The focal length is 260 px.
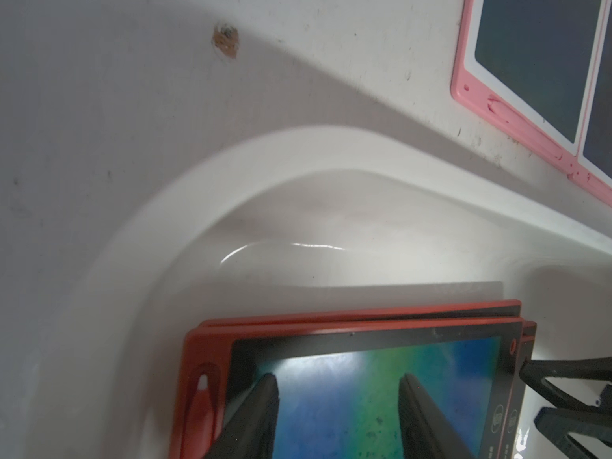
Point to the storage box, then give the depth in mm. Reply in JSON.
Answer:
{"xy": [294, 245], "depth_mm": 125}

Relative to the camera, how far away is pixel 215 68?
0.355 ft

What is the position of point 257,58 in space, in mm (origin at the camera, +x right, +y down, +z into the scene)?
(-19, -67, 115)

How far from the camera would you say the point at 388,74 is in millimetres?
145

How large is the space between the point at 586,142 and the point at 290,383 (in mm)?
336

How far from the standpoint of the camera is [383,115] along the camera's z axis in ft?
0.473

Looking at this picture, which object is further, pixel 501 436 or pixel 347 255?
pixel 501 436

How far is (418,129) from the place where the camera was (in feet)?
0.510

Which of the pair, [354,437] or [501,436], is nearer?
[354,437]

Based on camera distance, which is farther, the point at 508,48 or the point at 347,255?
the point at 508,48

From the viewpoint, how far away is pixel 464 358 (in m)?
0.154

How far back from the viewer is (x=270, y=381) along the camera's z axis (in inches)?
3.29

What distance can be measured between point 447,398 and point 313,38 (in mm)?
197

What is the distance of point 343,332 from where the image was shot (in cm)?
11.7

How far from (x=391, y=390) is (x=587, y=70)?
1.054 feet

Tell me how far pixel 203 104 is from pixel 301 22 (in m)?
0.059

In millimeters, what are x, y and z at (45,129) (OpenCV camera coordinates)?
(-80, -28, 88)

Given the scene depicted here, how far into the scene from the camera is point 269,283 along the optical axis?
12.2 centimetres
